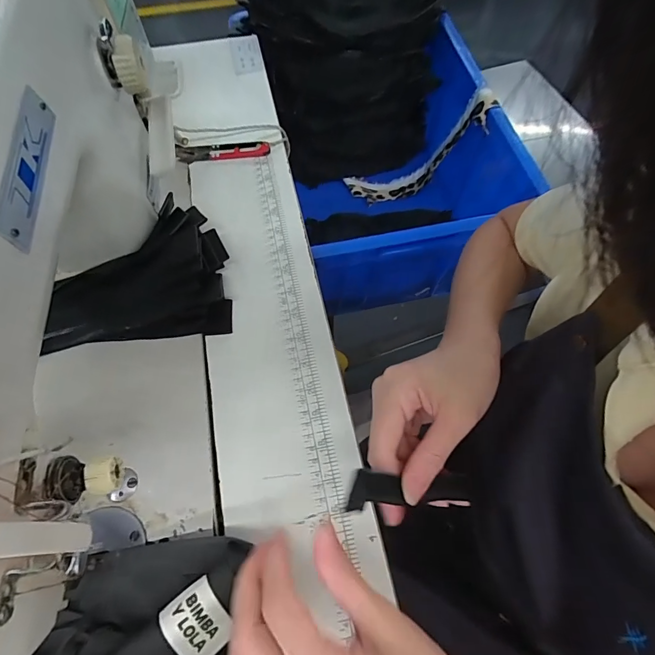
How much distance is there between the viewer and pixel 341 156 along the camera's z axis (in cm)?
76.3

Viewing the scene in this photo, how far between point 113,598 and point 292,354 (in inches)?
8.49

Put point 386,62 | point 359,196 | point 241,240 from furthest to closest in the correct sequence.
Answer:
point 359,196
point 386,62
point 241,240

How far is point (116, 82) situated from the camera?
34.0 centimetres

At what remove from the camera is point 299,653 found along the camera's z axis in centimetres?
17.7

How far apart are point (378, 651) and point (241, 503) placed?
0.498 feet

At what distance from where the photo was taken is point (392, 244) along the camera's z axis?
0.483 m

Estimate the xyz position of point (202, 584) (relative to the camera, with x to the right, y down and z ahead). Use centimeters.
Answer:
(-8.2, 16.8, 26.2)

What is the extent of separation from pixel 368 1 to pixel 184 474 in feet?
2.231

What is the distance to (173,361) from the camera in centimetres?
36.0

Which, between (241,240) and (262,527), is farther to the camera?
(241,240)

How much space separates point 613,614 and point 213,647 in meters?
0.252

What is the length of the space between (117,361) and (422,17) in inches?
24.26

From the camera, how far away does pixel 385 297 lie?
24.89 inches

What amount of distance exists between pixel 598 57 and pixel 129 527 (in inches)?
62.42

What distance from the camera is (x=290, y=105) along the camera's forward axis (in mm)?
654

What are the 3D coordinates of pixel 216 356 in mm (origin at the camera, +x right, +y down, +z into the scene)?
(-99, 26, 357)

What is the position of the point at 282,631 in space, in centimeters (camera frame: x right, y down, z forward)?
(-2.1, 13.8, 18.2)

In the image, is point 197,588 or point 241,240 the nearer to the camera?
point 197,588

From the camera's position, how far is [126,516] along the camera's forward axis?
303mm

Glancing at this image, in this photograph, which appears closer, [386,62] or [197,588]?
[197,588]

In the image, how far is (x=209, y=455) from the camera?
1.047 ft

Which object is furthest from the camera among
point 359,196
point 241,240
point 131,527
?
point 359,196
